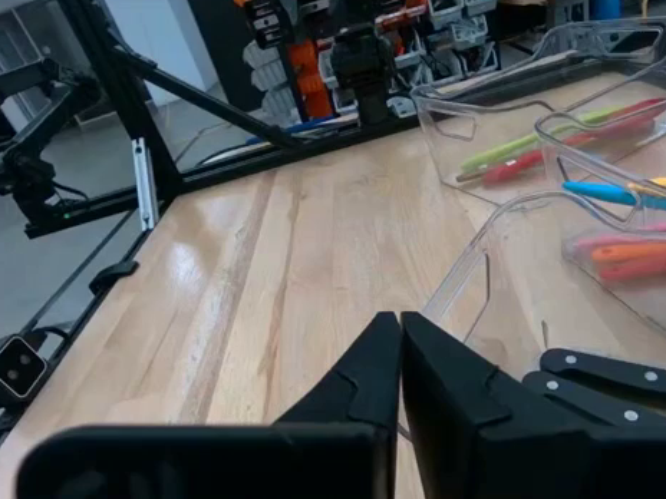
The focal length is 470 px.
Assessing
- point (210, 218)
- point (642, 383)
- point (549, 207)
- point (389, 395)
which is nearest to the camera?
point (389, 395)

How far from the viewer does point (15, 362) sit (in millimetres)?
412

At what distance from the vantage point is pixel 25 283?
9.702 feet

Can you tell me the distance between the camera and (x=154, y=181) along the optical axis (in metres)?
0.735

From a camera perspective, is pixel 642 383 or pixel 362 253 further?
pixel 362 253

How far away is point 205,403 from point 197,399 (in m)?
0.010

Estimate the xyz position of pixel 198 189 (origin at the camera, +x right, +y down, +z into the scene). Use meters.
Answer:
(-0.225, -0.100, 0.787)

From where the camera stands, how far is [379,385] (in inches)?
2.68

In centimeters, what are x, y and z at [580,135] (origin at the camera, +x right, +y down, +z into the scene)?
(27.1, -12.5, 49.5)

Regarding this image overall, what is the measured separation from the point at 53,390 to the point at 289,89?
269.8cm

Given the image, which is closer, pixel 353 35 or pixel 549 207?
pixel 549 207

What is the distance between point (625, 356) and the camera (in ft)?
0.884

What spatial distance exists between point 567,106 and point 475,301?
409 millimetres

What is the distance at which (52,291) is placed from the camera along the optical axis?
274.0 cm

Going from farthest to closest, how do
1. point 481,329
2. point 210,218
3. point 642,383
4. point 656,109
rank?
point 210,218
point 656,109
point 481,329
point 642,383

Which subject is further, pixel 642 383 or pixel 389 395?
pixel 642 383

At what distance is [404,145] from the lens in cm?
68.0

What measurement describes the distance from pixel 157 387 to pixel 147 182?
425 millimetres

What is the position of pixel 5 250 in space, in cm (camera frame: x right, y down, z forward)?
(-251.1, 0.6, 361.3)

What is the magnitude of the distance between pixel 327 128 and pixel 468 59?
5.869ft

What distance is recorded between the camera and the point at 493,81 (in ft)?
2.485

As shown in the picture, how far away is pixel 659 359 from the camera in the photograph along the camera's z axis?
261 millimetres

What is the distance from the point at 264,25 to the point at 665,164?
455 mm
